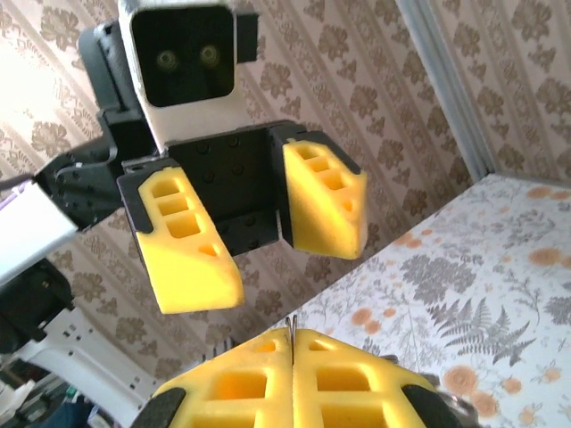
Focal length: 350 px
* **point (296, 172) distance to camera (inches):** 6.4
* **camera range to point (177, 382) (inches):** 2.6
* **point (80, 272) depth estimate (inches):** 28.0
